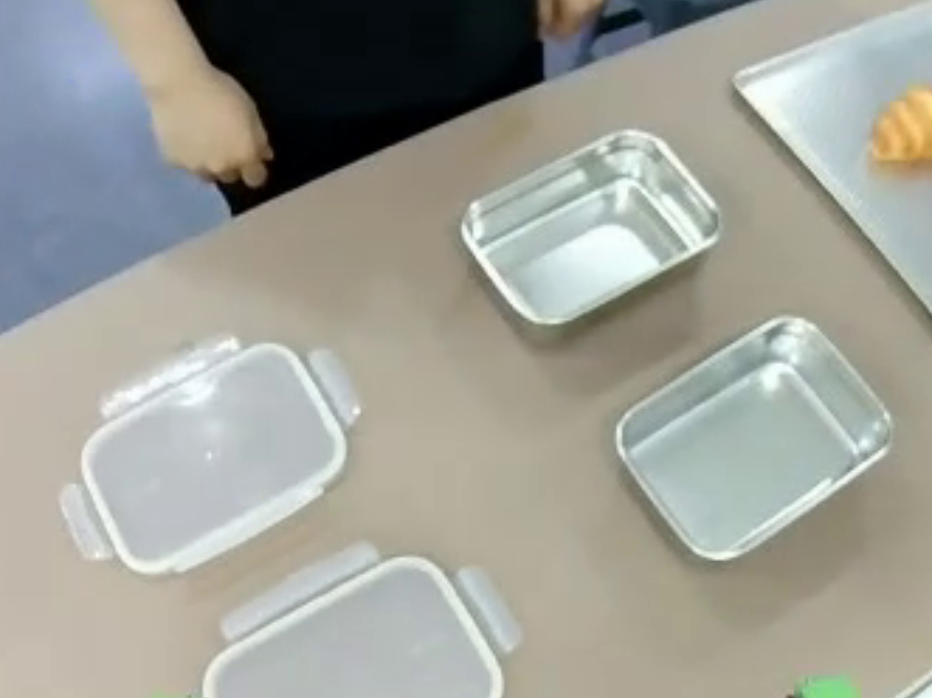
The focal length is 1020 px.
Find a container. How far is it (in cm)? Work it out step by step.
Pixel: (772, 423)
Opposite edges: (701, 360), (805, 511)
Size in the image = √((805 - 701)² + (511 - 360)²) = 183 px
Real size ≈ 13.5 cm
Distance from the camera = focal length · real size / size in the image = 1020 · 13.5 / 183 = 75.2 cm
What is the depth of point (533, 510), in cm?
72.7
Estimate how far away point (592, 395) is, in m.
0.766
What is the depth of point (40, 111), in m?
2.049
